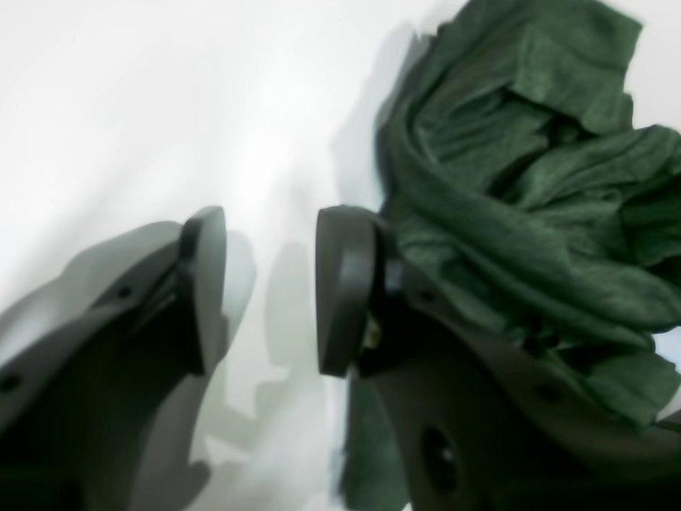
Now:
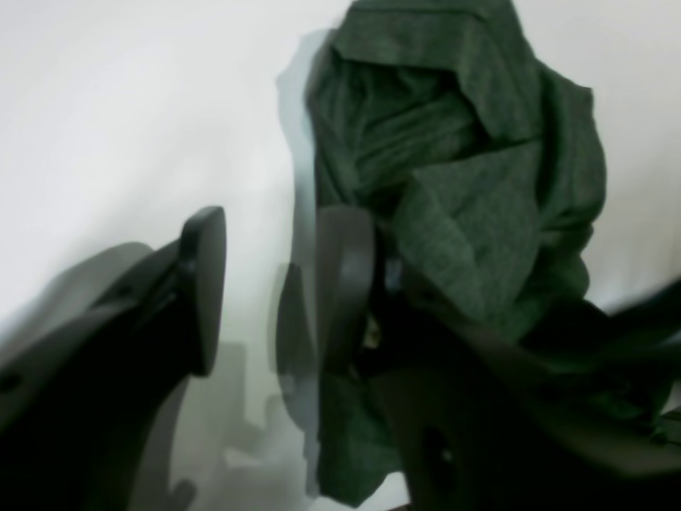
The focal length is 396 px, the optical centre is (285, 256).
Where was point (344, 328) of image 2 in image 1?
on the gripper
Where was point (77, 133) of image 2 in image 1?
[94, 108]
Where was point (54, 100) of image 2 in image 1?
[69, 66]
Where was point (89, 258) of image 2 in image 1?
[102, 258]
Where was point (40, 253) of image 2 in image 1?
[45, 250]
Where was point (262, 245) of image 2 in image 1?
[293, 247]
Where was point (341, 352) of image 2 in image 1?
on the gripper
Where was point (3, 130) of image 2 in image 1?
[5, 99]
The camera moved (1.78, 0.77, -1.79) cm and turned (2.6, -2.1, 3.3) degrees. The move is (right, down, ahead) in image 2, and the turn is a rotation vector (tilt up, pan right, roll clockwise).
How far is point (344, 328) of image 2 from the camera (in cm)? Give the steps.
Same point in image 1: it moves with the camera, so can't triangulate
Depth by eye ≈ 9.1 cm
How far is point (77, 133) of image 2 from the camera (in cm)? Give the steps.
Same point in image 1: (94, 108)
Lens distortion: small
Corrected for the turn = (94, 108) rotated by (-2.6, 2.1, -3.3) degrees = (107, 141)
Shift in x = 107 − 77 = 30 px
Pixels from centre = 107 − 285 = -178 px
Depth = (focal length × move right − pixels from centre × move ahead) ÷ shift = (396 × 1.78 − (-178) × (-1.79)) ÷ 30 = (704.88 − 318.62) ÷ 30 = 386.26 ÷ 30 = 12.9 cm
